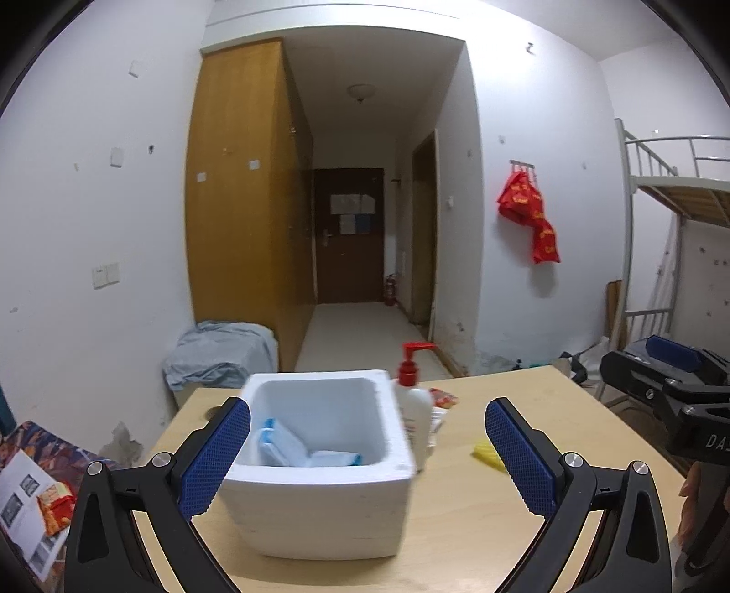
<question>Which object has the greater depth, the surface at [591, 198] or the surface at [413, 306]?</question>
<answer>the surface at [413, 306]</answer>
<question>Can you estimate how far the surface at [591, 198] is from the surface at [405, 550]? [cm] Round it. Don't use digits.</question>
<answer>two hundred forty-four centimetres</answer>
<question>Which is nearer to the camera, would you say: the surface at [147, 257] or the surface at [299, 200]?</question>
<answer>the surface at [147, 257]</answer>
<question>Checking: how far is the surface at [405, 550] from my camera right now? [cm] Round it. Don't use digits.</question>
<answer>twenty-four centimetres</answer>
